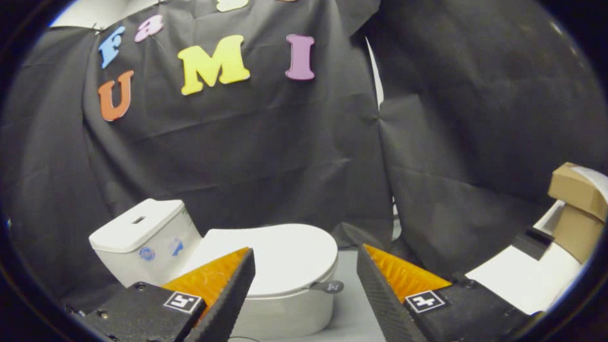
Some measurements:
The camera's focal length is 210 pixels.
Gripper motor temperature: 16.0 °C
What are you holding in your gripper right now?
Nothing, the gripper is empty.
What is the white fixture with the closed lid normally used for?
It is a toilet, which is normally used for disposing of human waste.
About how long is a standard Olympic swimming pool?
A standard Olympic swimming pool is 50 metres long.
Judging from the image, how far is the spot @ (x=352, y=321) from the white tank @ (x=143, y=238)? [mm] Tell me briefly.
I'd say 700mm.
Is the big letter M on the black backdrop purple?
No, the big letter M is yellow.
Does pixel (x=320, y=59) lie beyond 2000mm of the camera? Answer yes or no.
No
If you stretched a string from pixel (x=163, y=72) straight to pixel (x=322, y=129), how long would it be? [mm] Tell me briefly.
The distance is about 1018mm.
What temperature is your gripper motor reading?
The gripper motor temperature reads 16.0 °C.
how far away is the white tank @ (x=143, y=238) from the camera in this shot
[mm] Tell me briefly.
I'd estimate 390mm.
